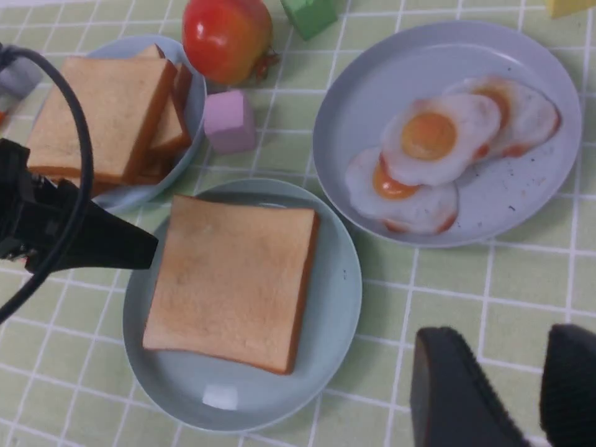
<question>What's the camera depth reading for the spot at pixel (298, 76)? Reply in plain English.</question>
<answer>It's roughly 49.6 cm from the lens.</answer>
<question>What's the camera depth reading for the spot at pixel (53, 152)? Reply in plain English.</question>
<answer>It's roughly 47.1 cm from the lens.</answer>
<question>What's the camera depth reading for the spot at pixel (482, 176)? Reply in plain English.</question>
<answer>It's roughly 40.5 cm from the lens.</answer>
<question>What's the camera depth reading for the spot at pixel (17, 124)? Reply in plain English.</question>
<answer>It's roughly 58.0 cm from the lens.</answer>
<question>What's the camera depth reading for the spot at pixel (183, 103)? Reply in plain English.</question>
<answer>It's roughly 50.3 cm from the lens.</answer>
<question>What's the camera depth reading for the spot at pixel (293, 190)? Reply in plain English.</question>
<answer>It's roughly 42.9 cm from the lens.</answer>
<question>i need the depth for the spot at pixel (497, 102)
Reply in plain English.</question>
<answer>About 41.7 cm from the camera.</answer>
